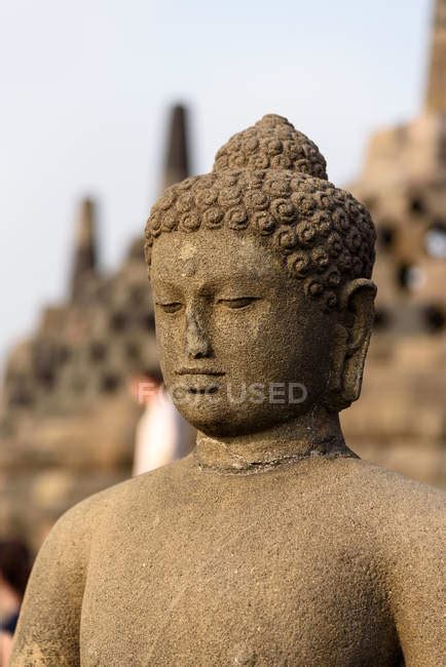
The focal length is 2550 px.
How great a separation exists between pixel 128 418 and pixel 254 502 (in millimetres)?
28476

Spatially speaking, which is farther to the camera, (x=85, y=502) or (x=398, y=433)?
(x=398, y=433)

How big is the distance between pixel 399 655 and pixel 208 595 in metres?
0.49

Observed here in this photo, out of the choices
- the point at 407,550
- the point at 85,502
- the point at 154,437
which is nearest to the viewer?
the point at 407,550

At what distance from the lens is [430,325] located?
39719 mm

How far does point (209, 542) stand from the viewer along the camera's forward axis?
6312 millimetres

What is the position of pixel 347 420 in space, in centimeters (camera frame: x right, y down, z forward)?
(135, 94, 2747)

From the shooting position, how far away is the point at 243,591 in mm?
6086

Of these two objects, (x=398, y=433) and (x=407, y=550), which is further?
(x=398, y=433)

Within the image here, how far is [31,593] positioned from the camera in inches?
279

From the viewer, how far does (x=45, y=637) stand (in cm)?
692

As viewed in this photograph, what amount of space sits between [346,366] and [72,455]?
27579 millimetres

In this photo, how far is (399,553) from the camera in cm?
609

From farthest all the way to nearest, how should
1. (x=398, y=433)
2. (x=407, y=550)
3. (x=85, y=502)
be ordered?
(x=398, y=433) → (x=85, y=502) → (x=407, y=550)

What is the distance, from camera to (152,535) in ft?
21.4

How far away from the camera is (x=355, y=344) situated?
22.6 ft

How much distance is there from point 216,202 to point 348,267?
412 mm

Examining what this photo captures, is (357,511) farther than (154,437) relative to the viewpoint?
No

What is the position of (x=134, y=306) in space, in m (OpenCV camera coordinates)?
(-1.84, -0.56, 52.72)

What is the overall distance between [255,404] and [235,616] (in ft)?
2.31

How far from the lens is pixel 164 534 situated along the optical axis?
255 inches

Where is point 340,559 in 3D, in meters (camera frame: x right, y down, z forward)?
(0.28, 0.54, 6.08)

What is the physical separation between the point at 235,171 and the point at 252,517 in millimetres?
986
